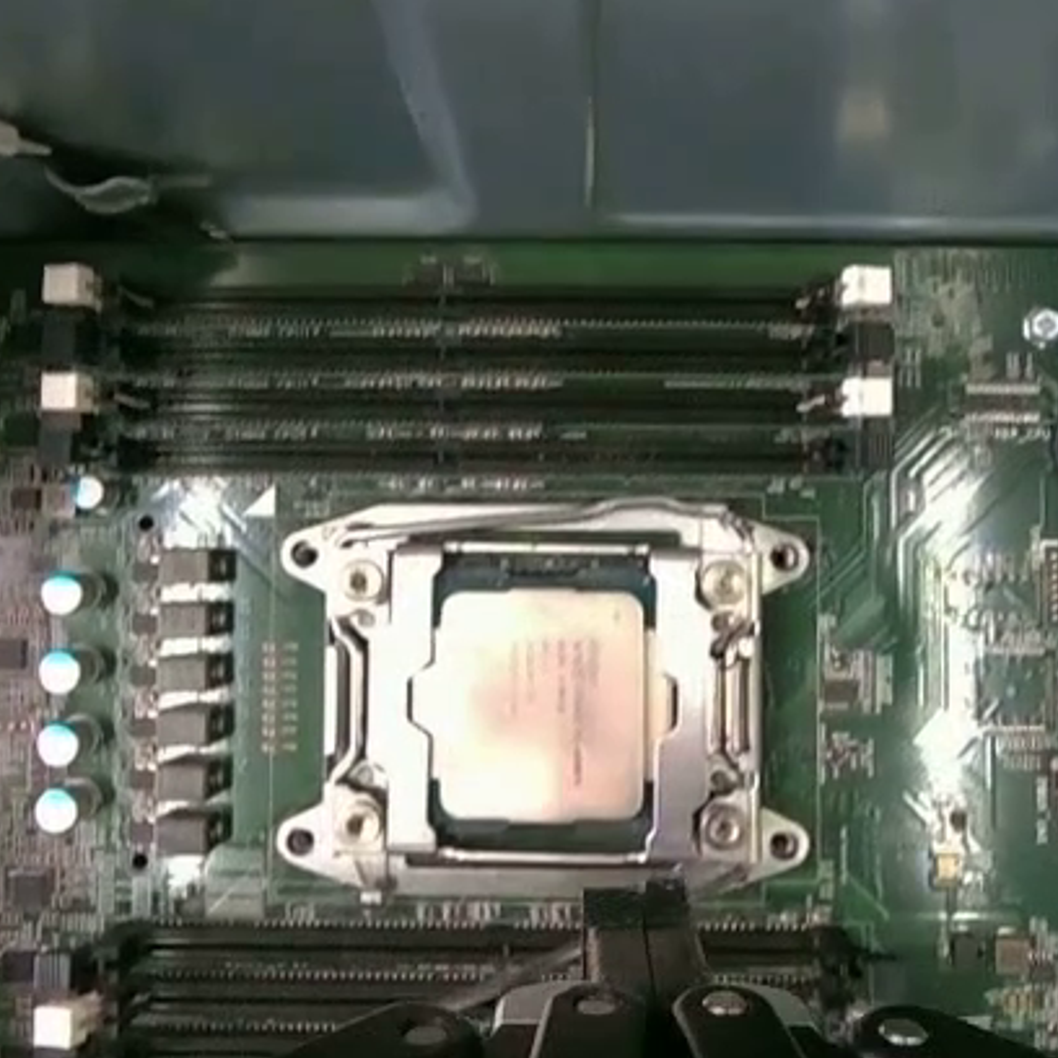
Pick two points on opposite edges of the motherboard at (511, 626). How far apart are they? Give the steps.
True span: about 13.9 cm
Opposite edges: (509, 244), (514, 962)
Span in the image = sqrt((514 - 509)^2 + (962 - 244)^2) = 718 px
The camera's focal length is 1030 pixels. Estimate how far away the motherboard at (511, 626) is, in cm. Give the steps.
Depth = focal length * true span / span in the image = 1030 * 13.9 / 718 = 19.9 cm
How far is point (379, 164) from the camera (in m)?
0.178
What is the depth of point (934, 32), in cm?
12.9
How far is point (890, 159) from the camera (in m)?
0.170
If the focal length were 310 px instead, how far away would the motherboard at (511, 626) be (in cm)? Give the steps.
Depth = focal length * true span / span in the image = 310 * 13.9 / 718 = 6.0 cm
